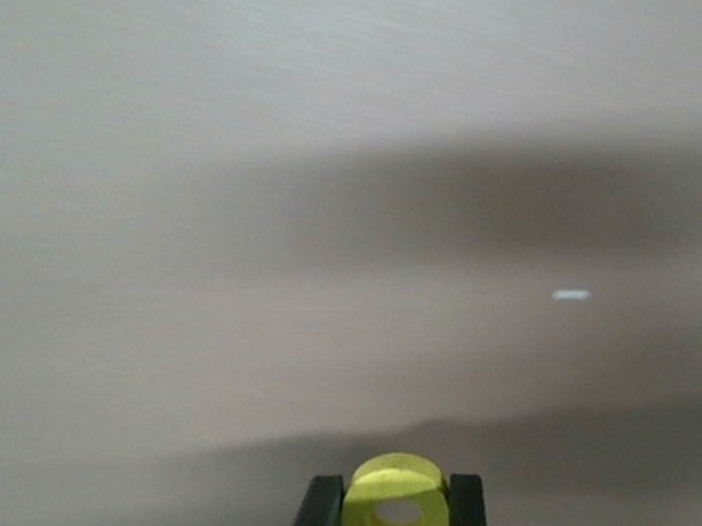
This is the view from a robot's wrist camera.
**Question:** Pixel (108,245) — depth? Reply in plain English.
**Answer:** Relative to the camera, pixel (108,245) sits at a depth of 185 millimetres.

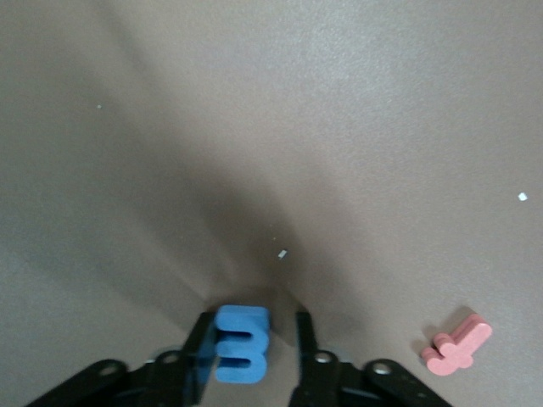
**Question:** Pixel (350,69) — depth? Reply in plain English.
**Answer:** Relative to the camera, pixel (350,69) sits at a depth of 133 millimetres.

